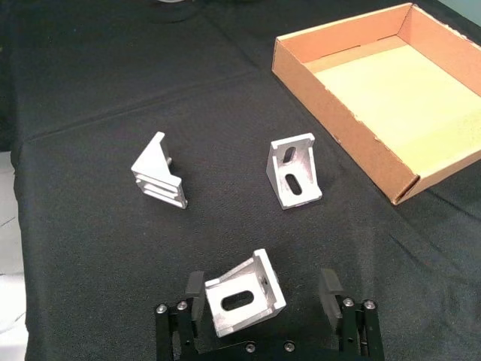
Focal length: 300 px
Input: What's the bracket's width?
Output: about 36 mm
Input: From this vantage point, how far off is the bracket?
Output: about 198 mm
